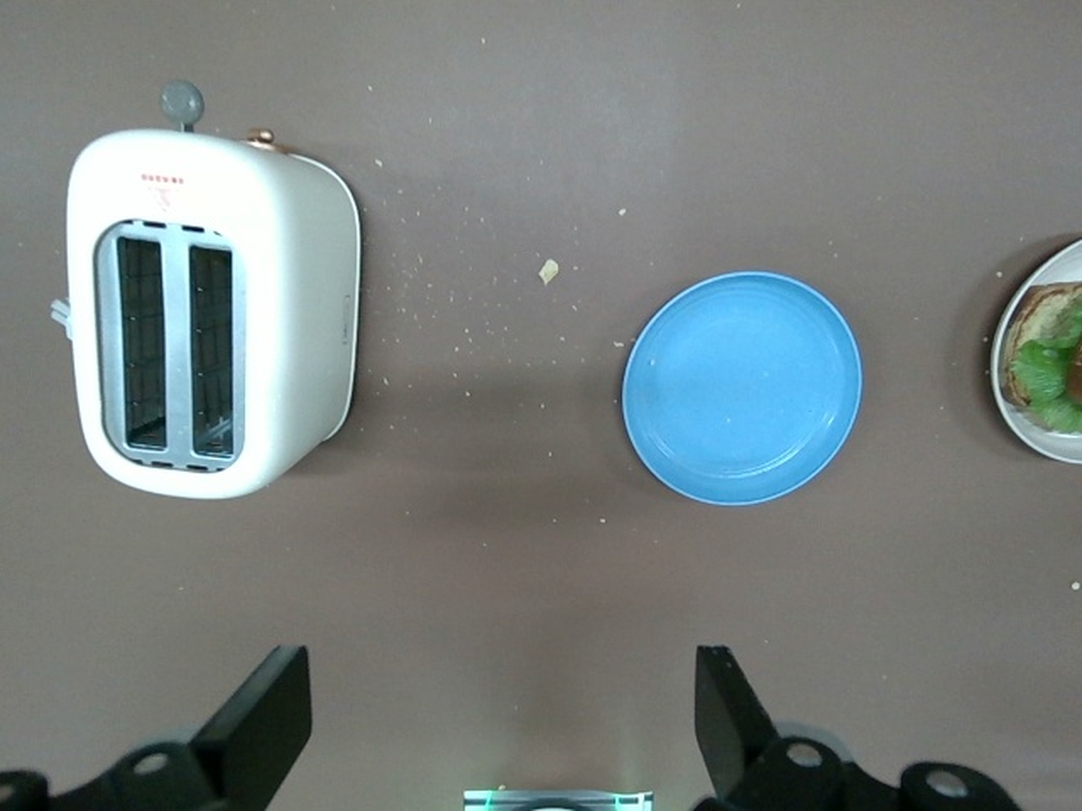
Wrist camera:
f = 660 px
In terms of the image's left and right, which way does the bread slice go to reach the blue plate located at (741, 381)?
left

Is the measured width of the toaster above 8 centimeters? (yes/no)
yes

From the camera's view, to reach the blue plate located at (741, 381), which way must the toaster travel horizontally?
right

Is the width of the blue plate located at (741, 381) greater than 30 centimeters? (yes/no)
no

